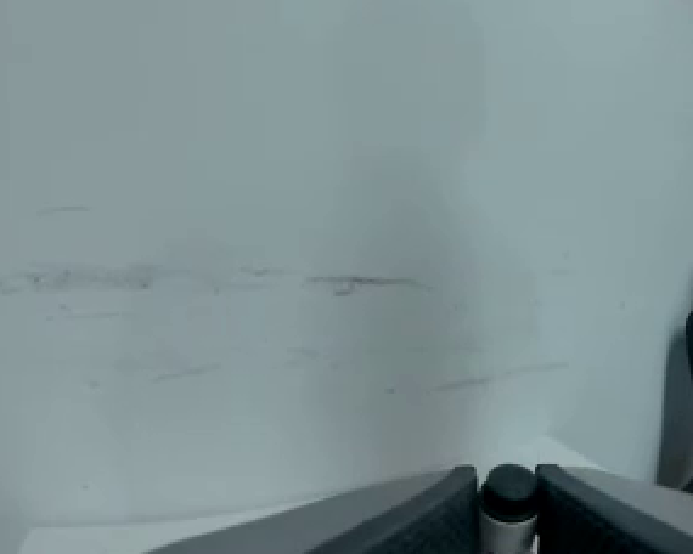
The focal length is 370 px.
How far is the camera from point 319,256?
437 millimetres

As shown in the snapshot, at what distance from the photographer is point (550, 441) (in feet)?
1.747

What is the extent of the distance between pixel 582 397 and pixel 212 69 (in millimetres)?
758

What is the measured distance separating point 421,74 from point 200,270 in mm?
351

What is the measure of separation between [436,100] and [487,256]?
22.6 centimetres

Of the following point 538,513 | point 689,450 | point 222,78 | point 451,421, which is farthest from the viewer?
point 689,450

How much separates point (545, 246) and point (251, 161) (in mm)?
433

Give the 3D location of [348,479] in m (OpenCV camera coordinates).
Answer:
(-0.011, 0.264, 0.461)

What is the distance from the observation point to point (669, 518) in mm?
50

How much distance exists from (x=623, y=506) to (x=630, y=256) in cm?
72.5

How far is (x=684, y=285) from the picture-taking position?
0.650 metres

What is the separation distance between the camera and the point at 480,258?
49.1 centimetres

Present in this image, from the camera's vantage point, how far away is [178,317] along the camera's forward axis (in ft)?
1.324

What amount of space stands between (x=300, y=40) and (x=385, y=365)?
1.317 feet

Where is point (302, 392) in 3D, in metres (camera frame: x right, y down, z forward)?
(-0.055, 0.134, 0.442)

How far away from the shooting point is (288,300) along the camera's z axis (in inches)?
16.98

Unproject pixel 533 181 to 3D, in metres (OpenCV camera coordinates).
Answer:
(0.277, -0.155, 0.505)

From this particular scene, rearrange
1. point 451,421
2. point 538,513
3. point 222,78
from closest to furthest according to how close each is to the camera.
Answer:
point 538,513
point 222,78
point 451,421

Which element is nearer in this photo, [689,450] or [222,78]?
[222,78]

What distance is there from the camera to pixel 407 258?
1.519ft

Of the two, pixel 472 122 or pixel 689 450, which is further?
pixel 689 450

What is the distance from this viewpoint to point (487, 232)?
1.605 ft
